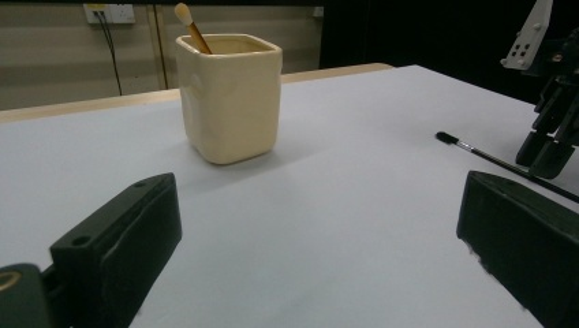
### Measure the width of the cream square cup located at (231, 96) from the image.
9.5 cm

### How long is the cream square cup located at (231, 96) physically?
13.6 cm

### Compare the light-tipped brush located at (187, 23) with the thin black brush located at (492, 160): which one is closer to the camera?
The light-tipped brush

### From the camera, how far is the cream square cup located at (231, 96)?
25.8 cm

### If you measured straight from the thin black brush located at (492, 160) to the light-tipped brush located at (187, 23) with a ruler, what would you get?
36.0 cm

